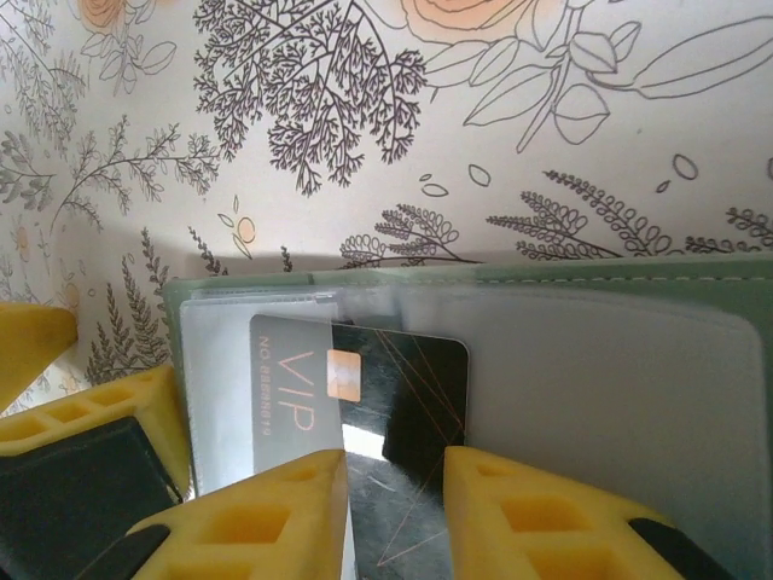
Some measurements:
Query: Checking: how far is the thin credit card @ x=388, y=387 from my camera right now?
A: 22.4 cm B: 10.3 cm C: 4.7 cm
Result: B
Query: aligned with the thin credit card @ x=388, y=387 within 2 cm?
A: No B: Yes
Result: B
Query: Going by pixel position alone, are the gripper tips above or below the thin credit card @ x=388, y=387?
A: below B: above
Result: A
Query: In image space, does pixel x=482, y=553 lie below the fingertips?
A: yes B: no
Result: A
